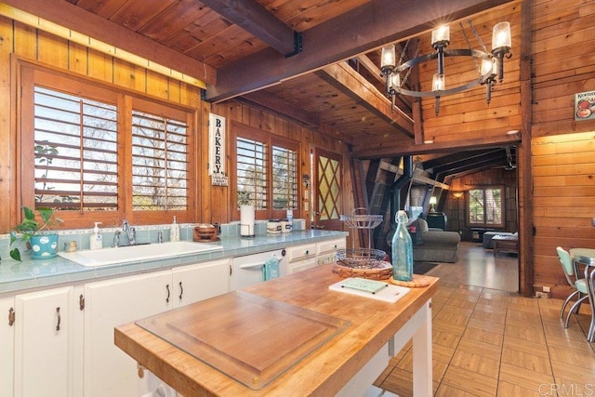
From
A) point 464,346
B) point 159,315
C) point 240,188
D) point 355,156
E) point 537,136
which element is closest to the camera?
point 159,315

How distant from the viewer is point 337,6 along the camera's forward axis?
75.5 inches

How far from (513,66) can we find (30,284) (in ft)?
16.9

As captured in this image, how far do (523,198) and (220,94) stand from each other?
158 inches

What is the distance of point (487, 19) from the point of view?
367 cm

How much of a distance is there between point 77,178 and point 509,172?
41.3 ft

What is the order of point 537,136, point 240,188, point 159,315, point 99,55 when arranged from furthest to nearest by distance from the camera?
point 537,136
point 240,188
point 99,55
point 159,315

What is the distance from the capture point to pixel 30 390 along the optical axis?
4.12 ft

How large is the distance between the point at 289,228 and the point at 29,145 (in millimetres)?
2383

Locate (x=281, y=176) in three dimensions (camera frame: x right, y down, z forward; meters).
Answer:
(-0.21, -0.29, 3.71)

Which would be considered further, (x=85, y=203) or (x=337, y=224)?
(x=337, y=224)

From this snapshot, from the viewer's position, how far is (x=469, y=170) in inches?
437

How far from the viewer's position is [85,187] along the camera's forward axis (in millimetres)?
2010

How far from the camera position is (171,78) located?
254 centimetres

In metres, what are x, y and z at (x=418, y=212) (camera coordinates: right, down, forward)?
(4.05, 0.47, 9.60)

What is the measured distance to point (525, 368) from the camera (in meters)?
2.17

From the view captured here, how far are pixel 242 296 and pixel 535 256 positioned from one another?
4.27m

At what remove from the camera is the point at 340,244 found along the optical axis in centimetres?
346

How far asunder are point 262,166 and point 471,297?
3265mm

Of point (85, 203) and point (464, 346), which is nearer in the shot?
point (85, 203)

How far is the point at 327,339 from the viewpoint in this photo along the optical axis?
786 millimetres

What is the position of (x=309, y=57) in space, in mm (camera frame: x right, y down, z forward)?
(87, -1057, 2152)

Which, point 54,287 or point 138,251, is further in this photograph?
point 138,251
